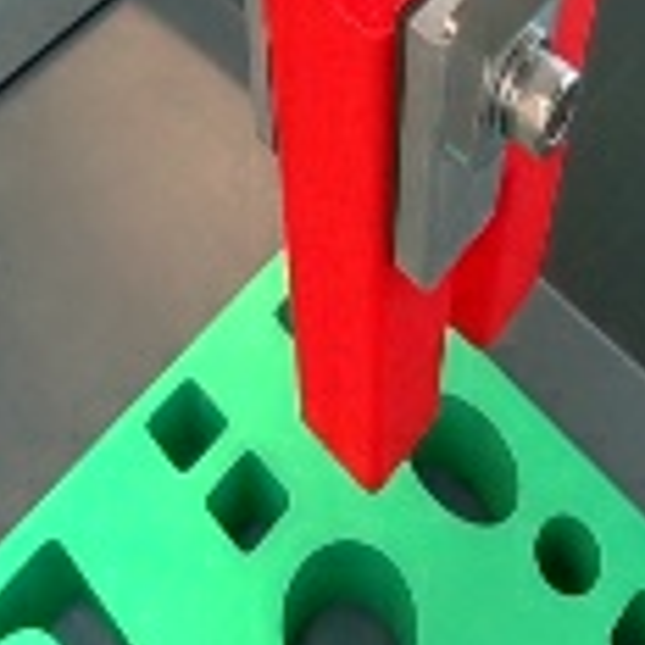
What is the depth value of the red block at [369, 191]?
13.6cm
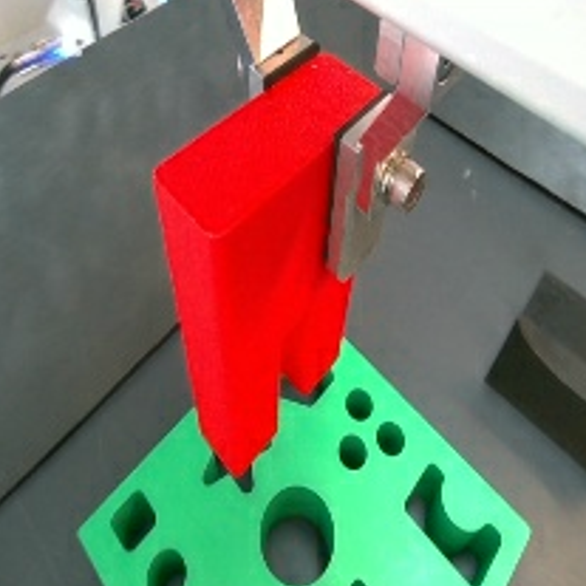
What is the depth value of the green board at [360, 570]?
29.9cm
